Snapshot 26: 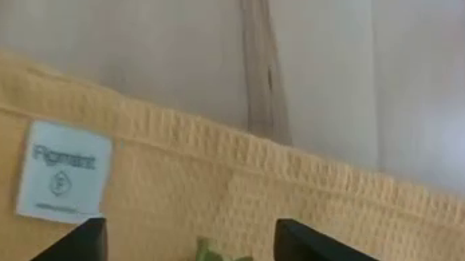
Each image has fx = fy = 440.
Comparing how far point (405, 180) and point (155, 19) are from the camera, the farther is point (405, 180).
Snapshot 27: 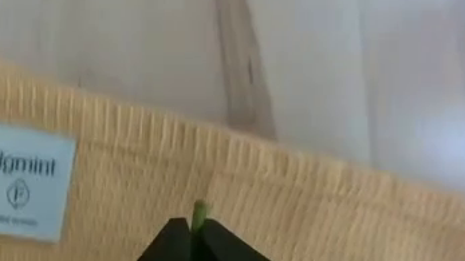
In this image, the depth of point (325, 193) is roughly 14 cm.
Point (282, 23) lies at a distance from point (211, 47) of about 3 cm.
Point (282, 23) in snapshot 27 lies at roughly 16 cm from the camera.
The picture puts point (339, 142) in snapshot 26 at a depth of 18 cm.
